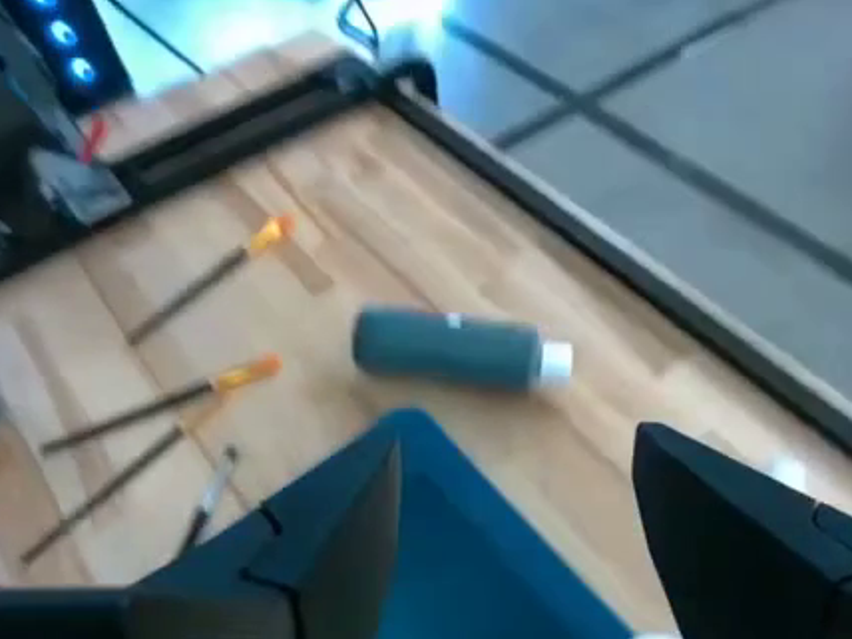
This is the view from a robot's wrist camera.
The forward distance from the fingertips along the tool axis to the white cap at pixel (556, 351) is thirty-five centimetres.
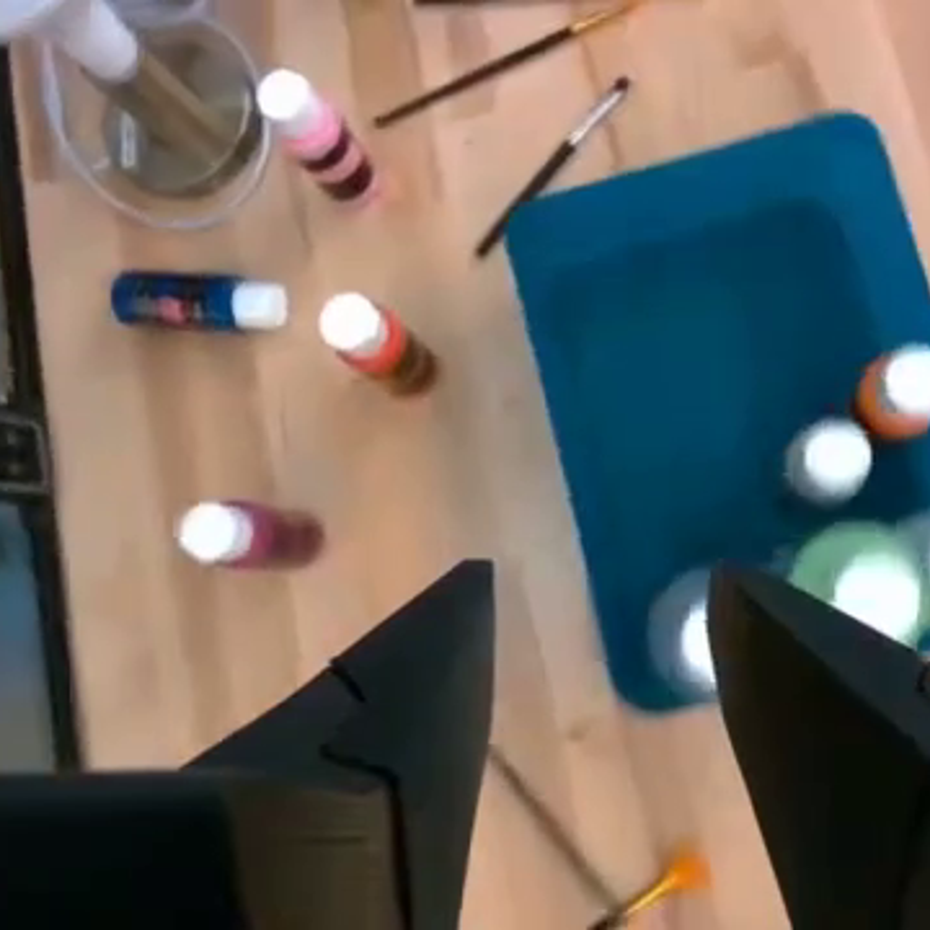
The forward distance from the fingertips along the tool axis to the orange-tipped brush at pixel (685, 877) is twenty-three centimetres.
